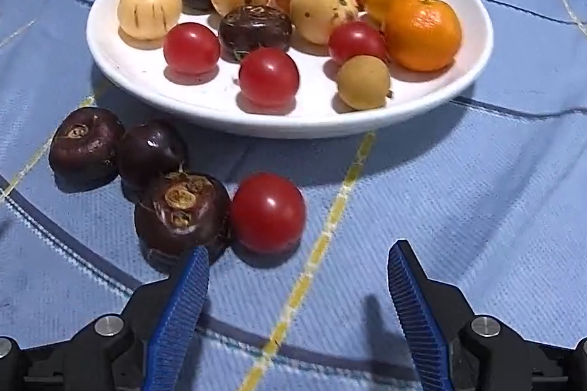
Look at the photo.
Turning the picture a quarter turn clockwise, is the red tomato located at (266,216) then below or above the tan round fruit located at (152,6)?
Below
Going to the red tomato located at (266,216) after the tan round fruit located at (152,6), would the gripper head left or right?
Right
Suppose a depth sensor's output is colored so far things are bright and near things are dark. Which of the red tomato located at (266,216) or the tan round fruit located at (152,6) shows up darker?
The red tomato
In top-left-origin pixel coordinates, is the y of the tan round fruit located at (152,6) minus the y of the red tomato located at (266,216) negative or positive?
Negative
